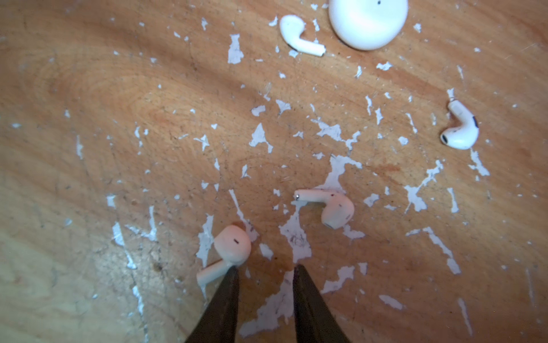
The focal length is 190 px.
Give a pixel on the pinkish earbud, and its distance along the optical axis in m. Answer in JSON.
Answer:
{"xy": [230, 249], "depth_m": 0.098}

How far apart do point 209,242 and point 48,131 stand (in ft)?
0.33

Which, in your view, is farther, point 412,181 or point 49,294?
point 412,181

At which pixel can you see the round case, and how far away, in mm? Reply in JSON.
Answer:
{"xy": [367, 21], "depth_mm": 114}

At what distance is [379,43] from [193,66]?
0.382ft

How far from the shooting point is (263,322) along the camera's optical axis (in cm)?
9.8

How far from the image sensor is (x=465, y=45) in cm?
14.6

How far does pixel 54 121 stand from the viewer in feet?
0.33

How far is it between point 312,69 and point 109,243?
14.6 cm

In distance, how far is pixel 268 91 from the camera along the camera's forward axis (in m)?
0.12

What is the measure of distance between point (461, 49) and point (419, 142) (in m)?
0.08

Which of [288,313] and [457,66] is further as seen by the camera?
[457,66]

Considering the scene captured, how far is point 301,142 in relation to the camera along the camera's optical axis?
116 millimetres

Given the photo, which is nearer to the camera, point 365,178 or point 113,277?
point 113,277

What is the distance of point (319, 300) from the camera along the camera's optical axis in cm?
7.0

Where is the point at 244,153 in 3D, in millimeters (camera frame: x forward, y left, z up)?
(111, 13, 6)

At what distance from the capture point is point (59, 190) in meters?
0.10

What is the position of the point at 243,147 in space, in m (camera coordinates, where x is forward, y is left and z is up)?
(0.111, 0.014, 0.010)

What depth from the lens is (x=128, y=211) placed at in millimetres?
98
